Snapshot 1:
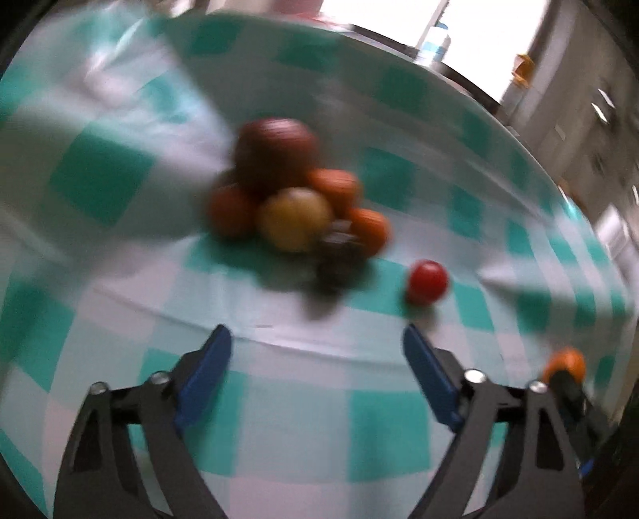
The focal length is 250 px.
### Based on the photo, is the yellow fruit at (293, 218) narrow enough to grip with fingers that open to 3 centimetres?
nope

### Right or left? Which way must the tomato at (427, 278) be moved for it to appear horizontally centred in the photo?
left

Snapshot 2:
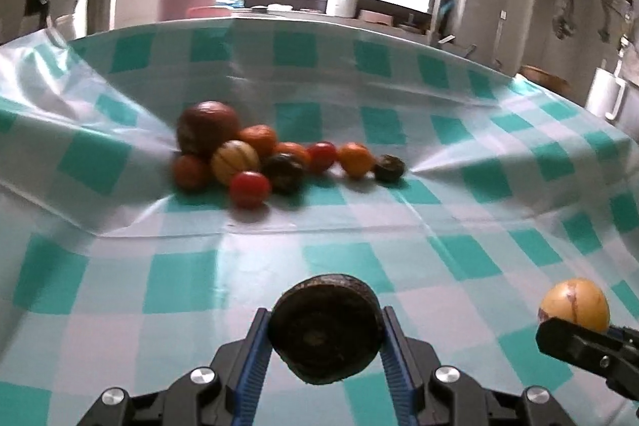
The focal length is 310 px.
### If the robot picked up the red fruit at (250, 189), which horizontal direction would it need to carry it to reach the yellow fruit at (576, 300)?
right

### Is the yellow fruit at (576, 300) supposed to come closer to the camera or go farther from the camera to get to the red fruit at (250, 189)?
farther

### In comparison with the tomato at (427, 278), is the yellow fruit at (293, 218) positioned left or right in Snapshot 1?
left

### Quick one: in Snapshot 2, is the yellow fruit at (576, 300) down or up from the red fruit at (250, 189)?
down

